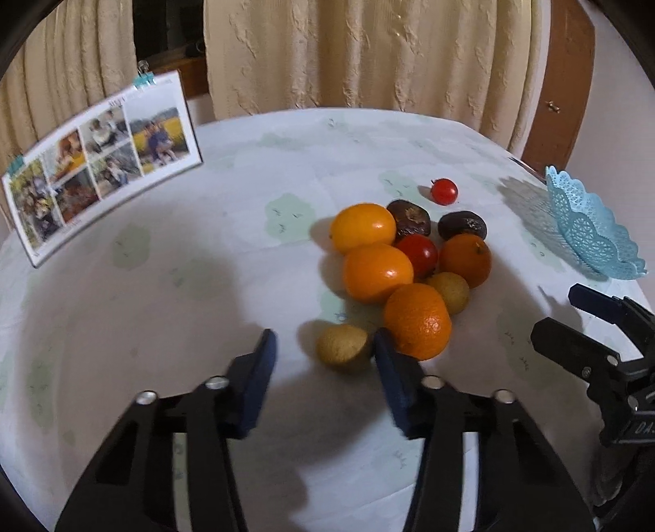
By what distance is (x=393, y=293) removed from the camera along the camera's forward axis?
12.3cm

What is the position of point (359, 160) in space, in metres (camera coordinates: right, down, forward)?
(0.042, -0.132, 0.282)

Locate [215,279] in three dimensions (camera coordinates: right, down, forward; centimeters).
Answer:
(-7.4, 0.6, 16.0)

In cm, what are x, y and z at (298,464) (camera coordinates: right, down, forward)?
(-1.2, 8.9, 9.0)

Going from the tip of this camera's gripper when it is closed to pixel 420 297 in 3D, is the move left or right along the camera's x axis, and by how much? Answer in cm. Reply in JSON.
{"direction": "right", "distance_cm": 4.5}

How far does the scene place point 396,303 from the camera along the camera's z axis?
11.5 cm

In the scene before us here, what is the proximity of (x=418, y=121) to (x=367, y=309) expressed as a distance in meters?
0.449

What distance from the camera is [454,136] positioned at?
394 mm

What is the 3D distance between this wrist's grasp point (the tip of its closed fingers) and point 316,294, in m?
0.032

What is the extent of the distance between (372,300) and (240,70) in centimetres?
62.3

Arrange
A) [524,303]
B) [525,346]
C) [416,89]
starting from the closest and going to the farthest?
[525,346] < [524,303] < [416,89]

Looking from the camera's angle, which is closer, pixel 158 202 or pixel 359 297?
pixel 359 297

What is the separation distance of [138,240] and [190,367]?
0.144 meters

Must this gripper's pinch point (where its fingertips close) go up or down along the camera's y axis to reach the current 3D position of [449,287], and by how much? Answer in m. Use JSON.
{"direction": "up", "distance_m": 0.024}

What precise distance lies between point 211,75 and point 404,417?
618mm

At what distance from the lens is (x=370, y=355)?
4.53 inches

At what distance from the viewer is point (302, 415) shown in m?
0.107

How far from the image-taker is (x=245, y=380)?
78 mm

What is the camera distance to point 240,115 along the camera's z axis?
528 mm

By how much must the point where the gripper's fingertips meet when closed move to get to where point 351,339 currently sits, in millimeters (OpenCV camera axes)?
(12, -3, -18)

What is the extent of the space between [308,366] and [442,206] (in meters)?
0.197

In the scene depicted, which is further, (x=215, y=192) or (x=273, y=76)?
(x=273, y=76)

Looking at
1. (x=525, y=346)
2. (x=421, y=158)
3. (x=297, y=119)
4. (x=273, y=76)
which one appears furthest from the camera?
(x=273, y=76)

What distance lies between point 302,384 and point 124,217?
0.261m

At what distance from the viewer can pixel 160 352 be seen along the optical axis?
0.121 m

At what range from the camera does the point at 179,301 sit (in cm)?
14.6

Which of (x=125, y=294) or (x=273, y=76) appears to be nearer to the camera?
(x=125, y=294)
